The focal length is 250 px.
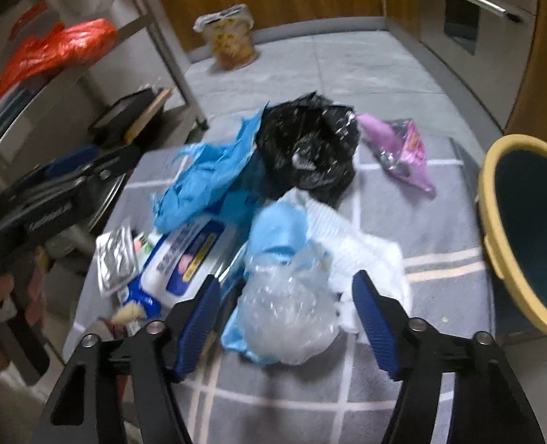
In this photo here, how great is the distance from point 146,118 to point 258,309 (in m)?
0.612

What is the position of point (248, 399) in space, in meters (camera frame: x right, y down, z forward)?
(-0.024, 0.153, 0.172)

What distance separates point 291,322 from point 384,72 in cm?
96.3

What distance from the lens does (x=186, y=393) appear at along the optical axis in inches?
7.26

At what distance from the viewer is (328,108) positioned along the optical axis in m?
0.223

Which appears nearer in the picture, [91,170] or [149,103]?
[91,170]

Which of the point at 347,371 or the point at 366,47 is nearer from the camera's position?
the point at 347,371

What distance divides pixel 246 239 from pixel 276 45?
131.8cm

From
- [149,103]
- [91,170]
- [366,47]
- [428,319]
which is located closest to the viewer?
[91,170]

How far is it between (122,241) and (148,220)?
0.052 m

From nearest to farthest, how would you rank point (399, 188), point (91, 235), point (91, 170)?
point (91, 170)
point (399, 188)
point (91, 235)

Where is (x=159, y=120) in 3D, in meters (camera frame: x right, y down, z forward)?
(-0.383, -0.332, 0.705)

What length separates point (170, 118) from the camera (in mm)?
688

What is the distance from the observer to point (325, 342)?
0.424ft

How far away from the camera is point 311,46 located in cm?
99.5

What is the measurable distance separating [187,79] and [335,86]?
86.3cm

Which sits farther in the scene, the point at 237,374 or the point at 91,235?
the point at 91,235

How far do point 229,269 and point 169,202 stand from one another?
0.079 meters

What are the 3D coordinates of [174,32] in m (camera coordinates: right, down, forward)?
(-0.618, -1.124, 1.066)

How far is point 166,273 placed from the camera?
0.194m

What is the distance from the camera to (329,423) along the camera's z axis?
14.6 cm

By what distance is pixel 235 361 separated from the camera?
7.64 inches

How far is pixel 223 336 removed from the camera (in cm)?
17.4
